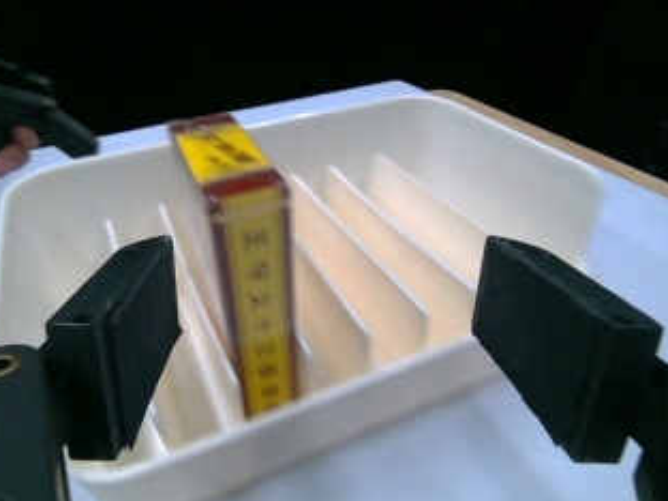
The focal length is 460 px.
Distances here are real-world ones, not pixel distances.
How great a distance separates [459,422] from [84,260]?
197mm

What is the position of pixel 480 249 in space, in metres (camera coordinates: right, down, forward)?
(0.066, -0.001, 0.218)

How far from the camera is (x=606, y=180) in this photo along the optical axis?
390 mm

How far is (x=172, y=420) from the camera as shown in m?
0.201

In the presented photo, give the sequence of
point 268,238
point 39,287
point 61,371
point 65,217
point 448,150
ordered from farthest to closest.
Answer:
point 448,150 → point 65,217 → point 39,287 → point 268,238 → point 61,371

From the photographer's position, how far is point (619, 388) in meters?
0.073

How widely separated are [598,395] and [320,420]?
10.8 centimetres

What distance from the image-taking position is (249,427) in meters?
0.144

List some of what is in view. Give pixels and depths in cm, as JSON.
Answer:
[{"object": "box", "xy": [247, 260], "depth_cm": 13.2}, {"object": "bin", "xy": [559, 176], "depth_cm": 21.1}]

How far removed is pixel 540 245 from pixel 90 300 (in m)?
0.207

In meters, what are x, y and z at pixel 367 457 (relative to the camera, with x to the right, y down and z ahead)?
(0.013, 0.085, 0.193)

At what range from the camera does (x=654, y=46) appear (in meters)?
1.241

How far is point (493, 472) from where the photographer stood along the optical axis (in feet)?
0.628

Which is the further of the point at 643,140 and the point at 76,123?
the point at 643,140

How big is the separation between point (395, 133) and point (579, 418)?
22.5cm

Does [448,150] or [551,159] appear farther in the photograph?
[448,150]

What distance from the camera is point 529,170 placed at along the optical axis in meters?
0.225

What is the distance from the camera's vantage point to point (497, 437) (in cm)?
20.3
